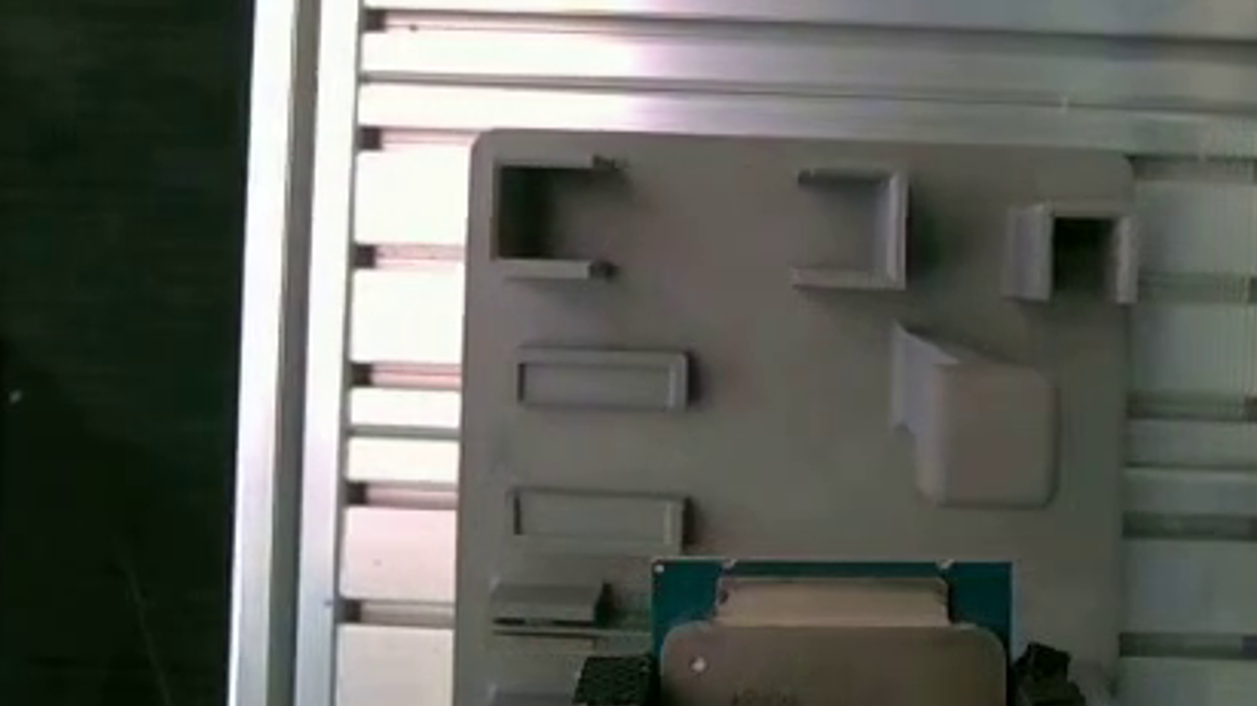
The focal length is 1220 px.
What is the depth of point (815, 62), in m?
0.407
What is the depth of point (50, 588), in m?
1.243
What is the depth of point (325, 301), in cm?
40.8
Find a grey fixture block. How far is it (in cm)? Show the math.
Pixel: (977, 414)
Endpoints: (974, 353), (974, 505)
Span in the image = 505 - 353 = 152 px
Actual span ≈ 3.2 cm
Depth = focal length · actual span / span in the image = 1220 · 3.2 / 152 = 25.7 cm
